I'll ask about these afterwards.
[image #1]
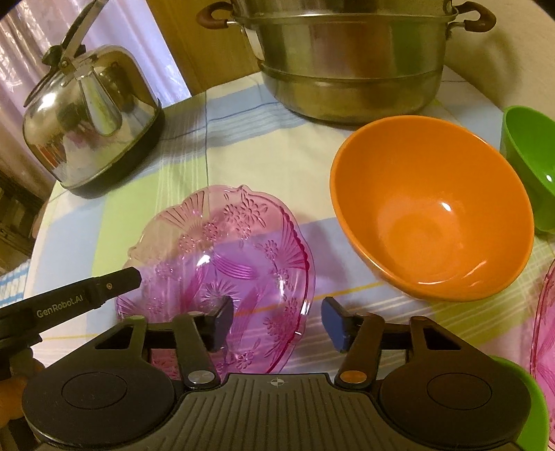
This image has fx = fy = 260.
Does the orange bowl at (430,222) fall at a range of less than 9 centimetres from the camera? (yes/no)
no

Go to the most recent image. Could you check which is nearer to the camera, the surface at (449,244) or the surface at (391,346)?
the surface at (391,346)

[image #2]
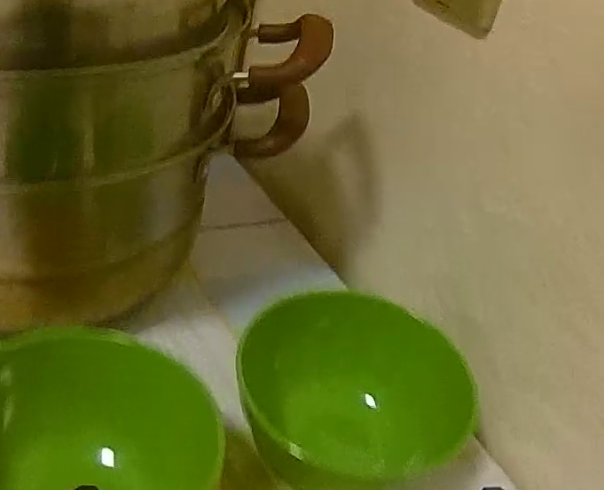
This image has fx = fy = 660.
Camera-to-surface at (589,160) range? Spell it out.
thirty-six centimetres

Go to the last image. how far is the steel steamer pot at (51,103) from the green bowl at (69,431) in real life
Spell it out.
eighteen centimetres

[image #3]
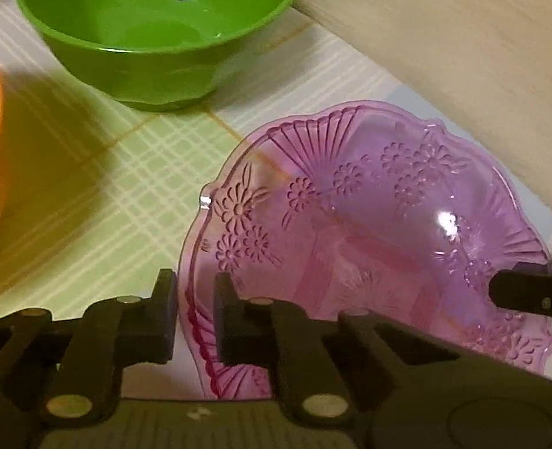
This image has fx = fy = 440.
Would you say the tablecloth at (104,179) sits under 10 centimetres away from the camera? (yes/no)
no

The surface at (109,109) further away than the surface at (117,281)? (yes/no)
yes

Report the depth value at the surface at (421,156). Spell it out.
twenty-one centimetres

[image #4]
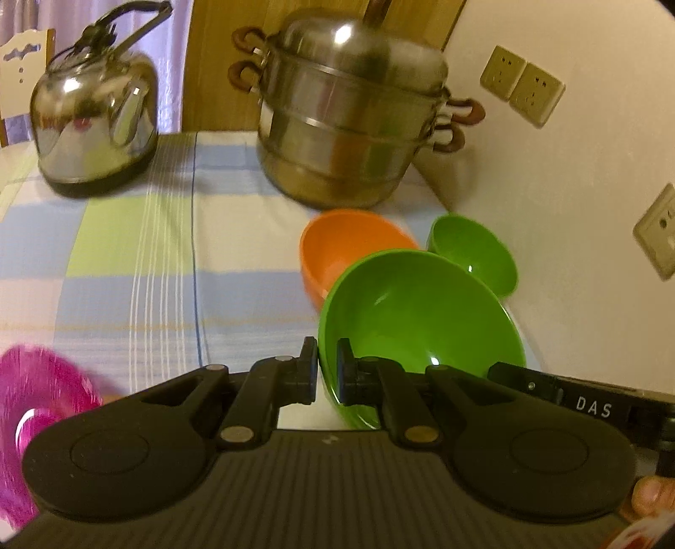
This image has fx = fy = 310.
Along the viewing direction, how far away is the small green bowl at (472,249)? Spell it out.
forty-five centimetres

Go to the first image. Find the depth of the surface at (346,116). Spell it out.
twenty-six centimetres

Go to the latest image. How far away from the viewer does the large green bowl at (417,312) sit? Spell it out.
twenty-two centimetres

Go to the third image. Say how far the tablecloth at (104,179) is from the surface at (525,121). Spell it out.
twenty-five centimetres

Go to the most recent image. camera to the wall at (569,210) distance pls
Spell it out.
thirty-five centimetres

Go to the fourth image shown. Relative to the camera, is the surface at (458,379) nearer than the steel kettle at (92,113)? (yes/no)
yes

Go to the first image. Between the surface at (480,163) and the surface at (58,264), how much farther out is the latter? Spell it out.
fourteen centimetres

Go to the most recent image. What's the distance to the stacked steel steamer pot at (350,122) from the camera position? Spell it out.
thirty-seven centimetres

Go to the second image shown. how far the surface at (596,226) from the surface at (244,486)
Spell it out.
twenty-seven centimetres

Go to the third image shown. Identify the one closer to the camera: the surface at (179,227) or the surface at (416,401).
the surface at (416,401)

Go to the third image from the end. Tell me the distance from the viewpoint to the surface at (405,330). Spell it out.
forty-three centimetres

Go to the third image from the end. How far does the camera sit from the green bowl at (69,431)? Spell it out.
thirty-five centimetres

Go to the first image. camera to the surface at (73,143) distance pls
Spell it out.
twenty-six centimetres

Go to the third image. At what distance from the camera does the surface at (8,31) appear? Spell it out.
twenty-four centimetres

